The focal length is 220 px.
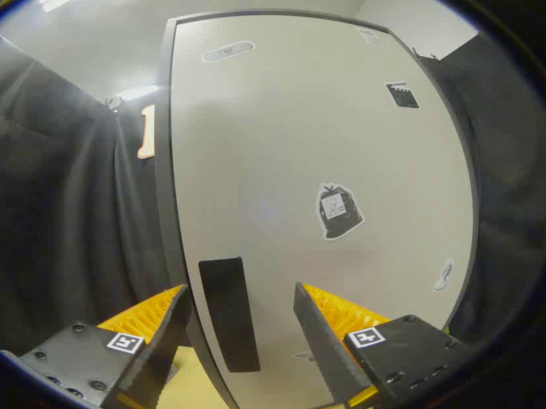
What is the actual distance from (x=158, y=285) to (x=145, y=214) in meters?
0.301

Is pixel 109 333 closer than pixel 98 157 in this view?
Yes

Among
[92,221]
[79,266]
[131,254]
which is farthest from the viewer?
[131,254]

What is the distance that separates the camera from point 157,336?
0.062m

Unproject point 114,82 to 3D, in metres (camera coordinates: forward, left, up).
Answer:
(0.757, 0.837, 0.777)

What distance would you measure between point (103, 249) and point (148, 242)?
18.3 centimetres

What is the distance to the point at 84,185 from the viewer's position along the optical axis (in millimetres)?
546

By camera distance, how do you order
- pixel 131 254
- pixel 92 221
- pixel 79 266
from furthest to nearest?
pixel 131 254 → pixel 92 221 → pixel 79 266

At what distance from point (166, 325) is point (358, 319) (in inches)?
3.51

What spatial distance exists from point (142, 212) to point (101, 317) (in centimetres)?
49.1

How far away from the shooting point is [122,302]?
57.9 centimetres

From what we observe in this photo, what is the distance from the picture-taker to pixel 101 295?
0.508 m

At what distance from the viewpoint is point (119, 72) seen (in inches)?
29.68

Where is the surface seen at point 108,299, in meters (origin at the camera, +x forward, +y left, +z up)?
(0.529, 0.565, -0.401)

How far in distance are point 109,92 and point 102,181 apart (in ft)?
2.101

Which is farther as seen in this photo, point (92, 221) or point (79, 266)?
point (92, 221)

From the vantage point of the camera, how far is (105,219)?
62.0cm

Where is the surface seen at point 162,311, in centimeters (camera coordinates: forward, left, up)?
(8.6, 5.3, -6.3)

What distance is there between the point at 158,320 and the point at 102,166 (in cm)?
86.4

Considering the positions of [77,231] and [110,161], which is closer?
[77,231]

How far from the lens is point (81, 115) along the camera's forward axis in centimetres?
52.7

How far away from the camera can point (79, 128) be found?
0.525m

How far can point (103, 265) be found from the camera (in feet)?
1.848
